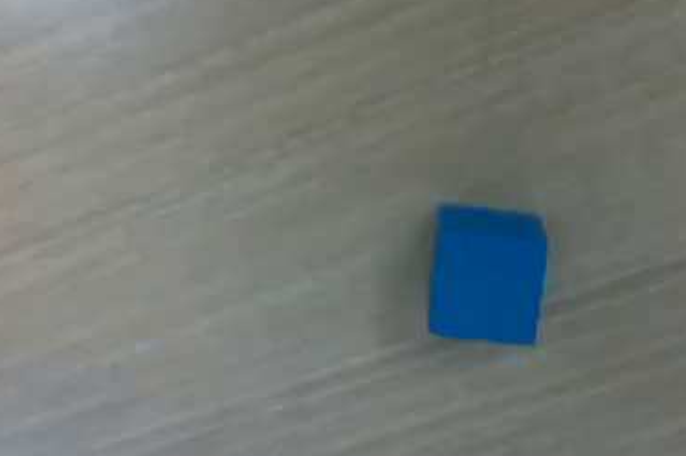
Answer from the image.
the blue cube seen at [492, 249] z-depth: 256 mm
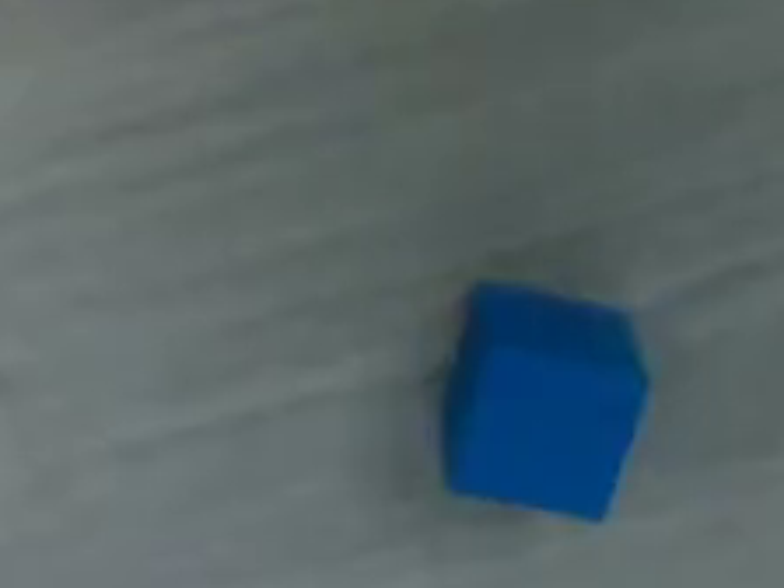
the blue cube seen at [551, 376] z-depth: 317 mm
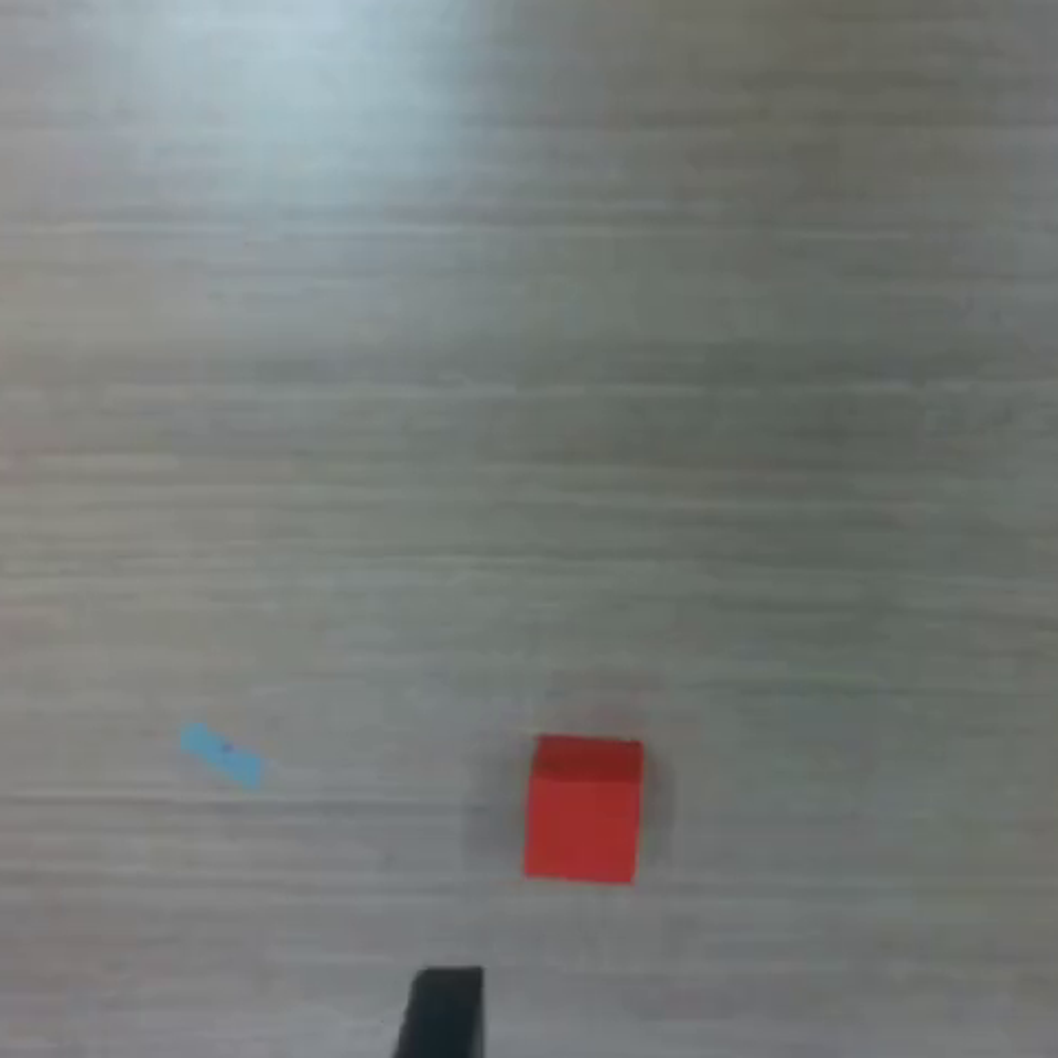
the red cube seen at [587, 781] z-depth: 306 mm
